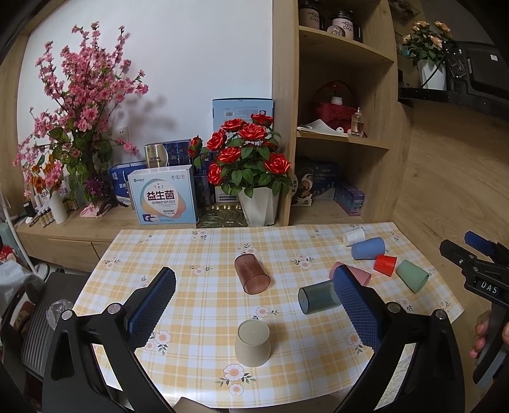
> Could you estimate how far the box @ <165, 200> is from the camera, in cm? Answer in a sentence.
The distance between the lens and the box @ <165, 200> is 74.1 centimeters.
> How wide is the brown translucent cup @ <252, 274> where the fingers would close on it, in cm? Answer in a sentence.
In reality, the brown translucent cup @ <252, 274> is 6.5 centimeters wide.
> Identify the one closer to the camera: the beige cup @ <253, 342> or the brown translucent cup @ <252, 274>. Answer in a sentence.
Of the beige cup @ <253, 342> and the brown translucent cup @ <252, 274>, the shallower in depth is the beige cup.
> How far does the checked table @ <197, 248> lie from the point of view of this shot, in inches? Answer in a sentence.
The checked table @ <197, 248> has a depth from the camera of 24.3 inches.
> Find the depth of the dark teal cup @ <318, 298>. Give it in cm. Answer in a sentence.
From the lens, the dark teal cup @ <318, 298> is about 38.3 centimeters away.
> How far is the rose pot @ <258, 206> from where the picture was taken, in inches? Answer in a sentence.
From where the picture was taken, the rose pot @ <258, 206> is about 27.9 inches away.
